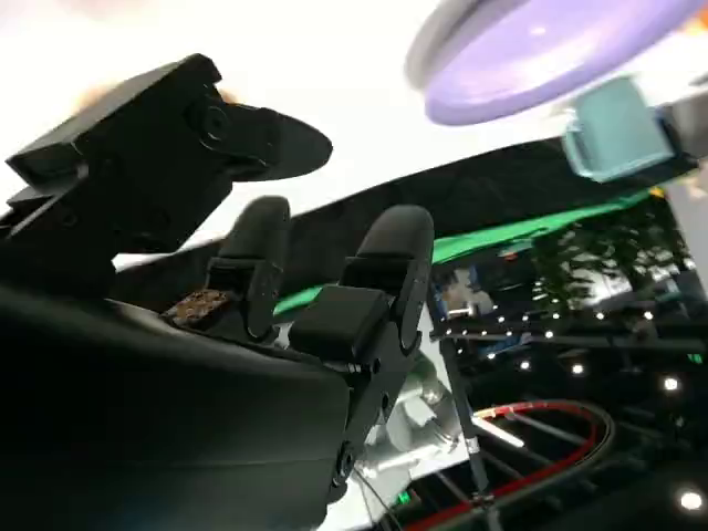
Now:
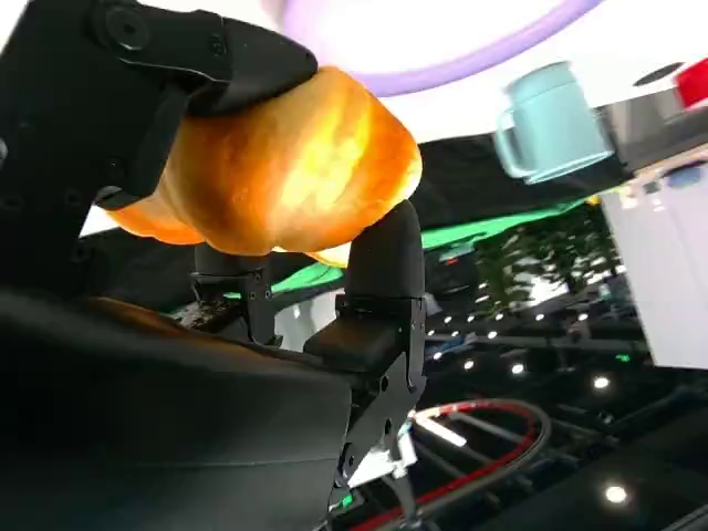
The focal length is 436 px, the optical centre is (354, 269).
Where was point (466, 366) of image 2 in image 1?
[522, 367]
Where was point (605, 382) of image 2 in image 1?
[675, 383]
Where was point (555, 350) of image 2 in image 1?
[619, 350]
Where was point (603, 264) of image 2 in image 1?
[669, 259]
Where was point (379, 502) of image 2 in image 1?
[436, 502]
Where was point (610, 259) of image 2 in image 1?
[677, 253]
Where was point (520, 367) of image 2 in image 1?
[580, 368]
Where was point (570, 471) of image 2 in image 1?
[638, 475]
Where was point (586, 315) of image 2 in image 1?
[653, 313]
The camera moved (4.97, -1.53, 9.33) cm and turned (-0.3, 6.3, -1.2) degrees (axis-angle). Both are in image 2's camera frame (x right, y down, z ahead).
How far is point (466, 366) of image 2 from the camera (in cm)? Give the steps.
In image 1: (522, 367)
Lens distortion: small
Corrected for the turn = (522, 367) rotated by (0.3, -6.3, 1.2) degrees = (467, 364)
Parallax in y = 364 - 366 = -2 px, too small to triangulate
Depth by eye ≈ 558.6 cm
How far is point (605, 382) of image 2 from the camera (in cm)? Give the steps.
In image 1: (675, 383)
Lens distortion: small
Corrected for the turn = (675, 383) rotated by (0.3, -6.3, 1.2) degrees = (604, 379)
Parallax in y = 379 - 382 = -3 px, too small to triangulate
Depth by eye ≈ 472.6 cm
